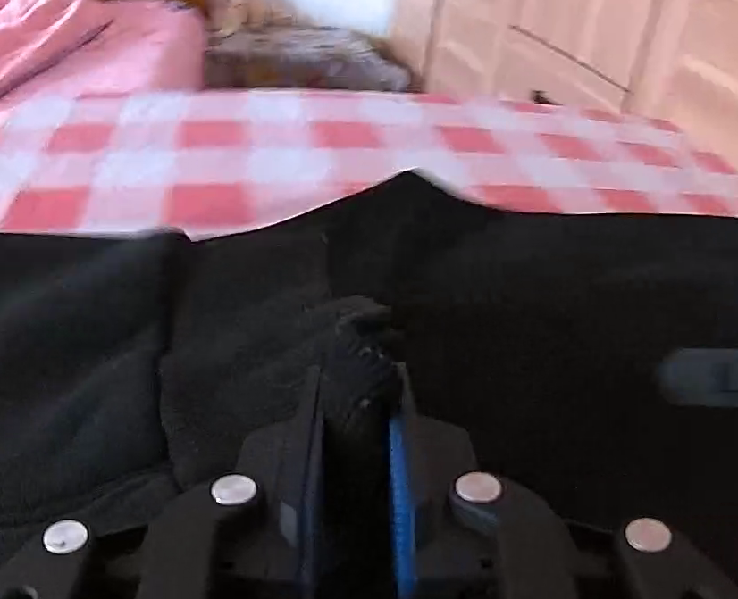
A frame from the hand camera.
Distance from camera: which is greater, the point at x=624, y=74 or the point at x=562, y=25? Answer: The point at x=562, y=25.
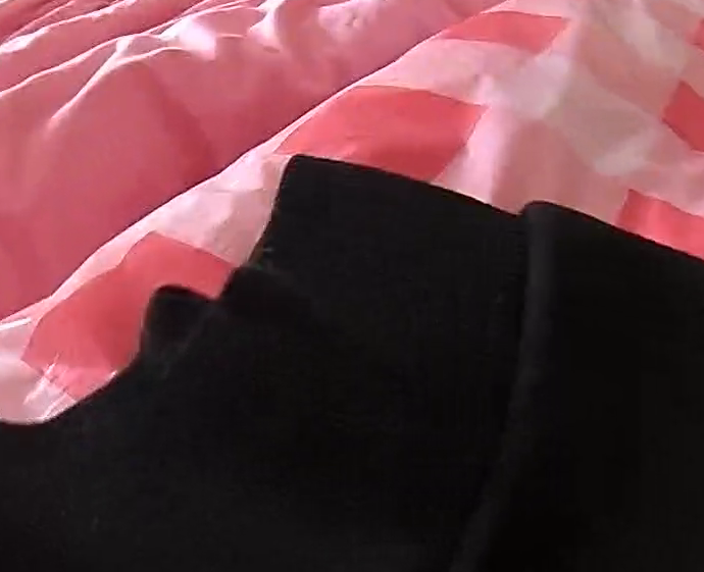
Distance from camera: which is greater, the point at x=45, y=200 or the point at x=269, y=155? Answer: The point at x=45, y=200.
